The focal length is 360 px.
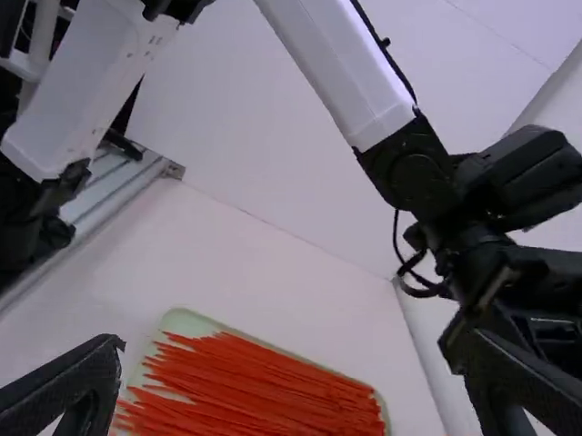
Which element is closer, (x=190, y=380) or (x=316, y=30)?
(x=316, y=30)

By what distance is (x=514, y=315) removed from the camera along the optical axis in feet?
0.674

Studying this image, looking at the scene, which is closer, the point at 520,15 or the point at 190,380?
the point at 190,380

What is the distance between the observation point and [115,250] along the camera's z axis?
1.847 feet

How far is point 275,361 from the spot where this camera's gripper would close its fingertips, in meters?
0.471

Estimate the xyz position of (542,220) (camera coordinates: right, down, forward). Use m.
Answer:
(0.186, -0.001, 0.263)

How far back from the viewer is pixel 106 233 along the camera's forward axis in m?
0.584

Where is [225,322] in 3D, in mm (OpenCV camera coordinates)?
(-103, 156, 557)

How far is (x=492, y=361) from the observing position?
82 mm

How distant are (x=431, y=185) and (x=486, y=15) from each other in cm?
63.9

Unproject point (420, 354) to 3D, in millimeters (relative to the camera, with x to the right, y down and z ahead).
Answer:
(275, 284, 759)

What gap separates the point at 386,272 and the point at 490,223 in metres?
0.716

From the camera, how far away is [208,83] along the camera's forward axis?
766 mm

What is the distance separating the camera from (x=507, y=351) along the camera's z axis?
7.7cm

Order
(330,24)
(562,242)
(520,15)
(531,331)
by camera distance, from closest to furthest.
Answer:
1. (531,331)
2. (330,24)
3. (562,242)
4. (520,15)

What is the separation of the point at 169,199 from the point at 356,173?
1.411 feet

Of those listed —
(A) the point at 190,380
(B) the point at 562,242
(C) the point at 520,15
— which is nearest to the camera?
(A) the point at 190,380

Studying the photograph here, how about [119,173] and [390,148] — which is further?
[119,173]

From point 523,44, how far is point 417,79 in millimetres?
213

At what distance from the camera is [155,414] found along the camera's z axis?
0.385m

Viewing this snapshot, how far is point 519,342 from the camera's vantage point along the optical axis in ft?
0.645

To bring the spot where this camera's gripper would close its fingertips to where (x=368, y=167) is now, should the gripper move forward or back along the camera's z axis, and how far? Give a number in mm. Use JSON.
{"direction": "forward", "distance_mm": 175}

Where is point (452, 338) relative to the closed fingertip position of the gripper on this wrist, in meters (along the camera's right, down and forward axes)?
(0.111, 0.046, 0.152)

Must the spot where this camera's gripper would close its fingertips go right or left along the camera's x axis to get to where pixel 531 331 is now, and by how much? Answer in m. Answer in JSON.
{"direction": "right", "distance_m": 0.133}

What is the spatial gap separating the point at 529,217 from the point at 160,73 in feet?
2.456

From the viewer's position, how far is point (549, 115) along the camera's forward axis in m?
0.740

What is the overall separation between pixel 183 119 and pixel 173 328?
495mm
